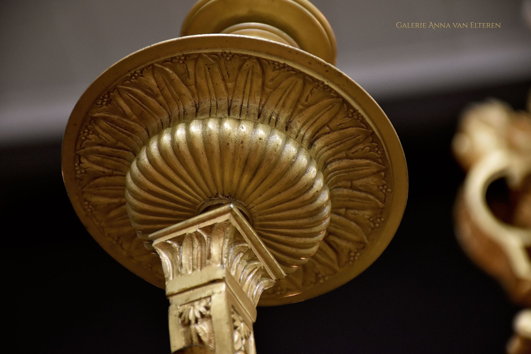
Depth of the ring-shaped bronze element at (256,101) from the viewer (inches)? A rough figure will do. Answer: Approx. 10 in.
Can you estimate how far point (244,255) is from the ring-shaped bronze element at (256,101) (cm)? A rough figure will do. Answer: Approx. 5 cm.
